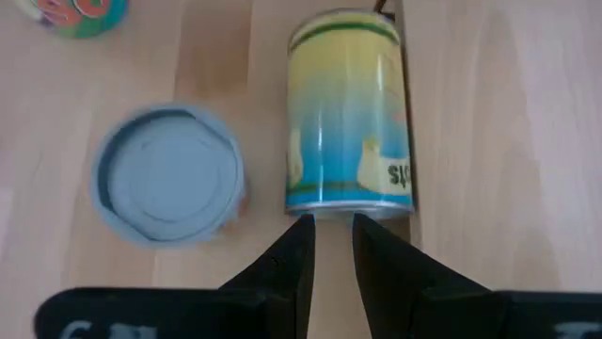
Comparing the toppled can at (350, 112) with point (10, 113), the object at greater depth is point (10, 113).
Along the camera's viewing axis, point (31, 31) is 20.6 cm out.
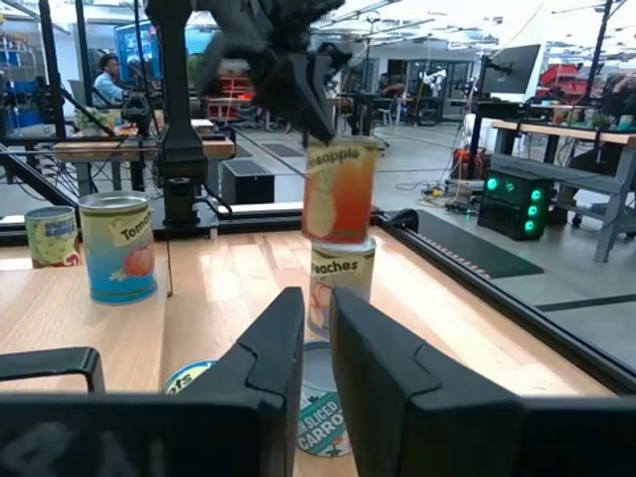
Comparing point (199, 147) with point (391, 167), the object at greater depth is point (391, 167).
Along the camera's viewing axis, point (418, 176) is 422.7 cm out.
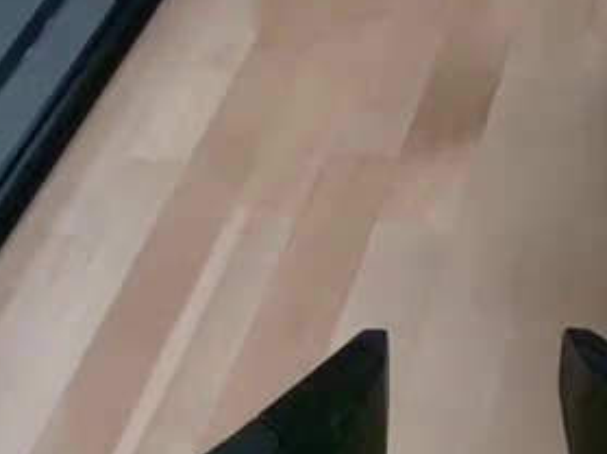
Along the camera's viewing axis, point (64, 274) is 46.8 cm out.
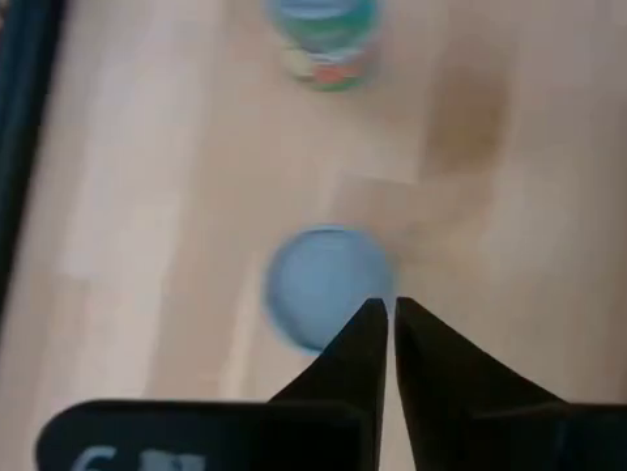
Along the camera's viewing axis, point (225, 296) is 27.1 cm out.
